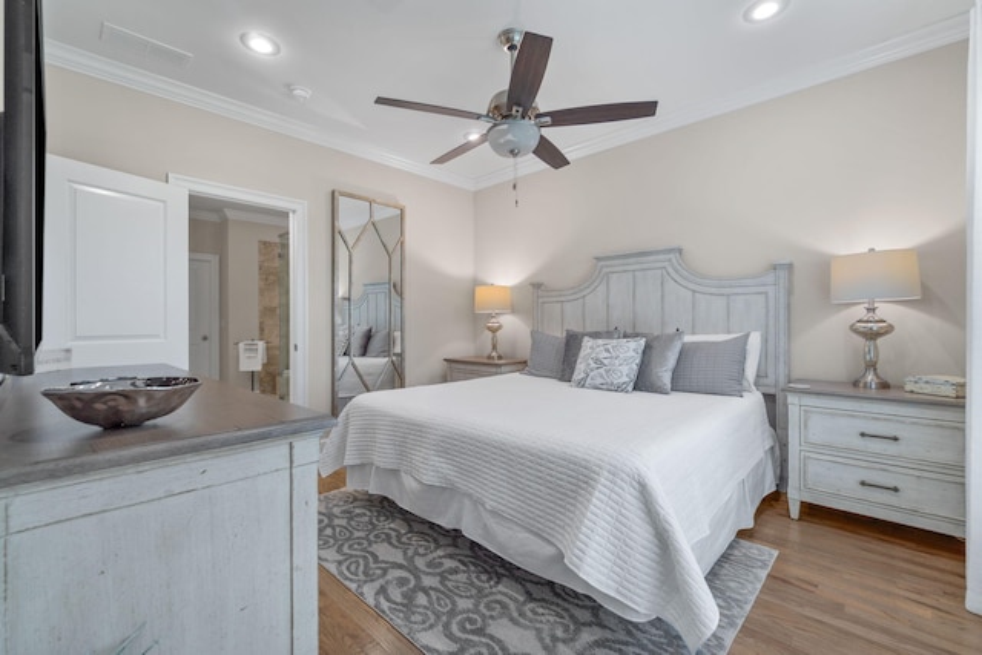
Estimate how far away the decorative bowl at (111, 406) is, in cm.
76.3
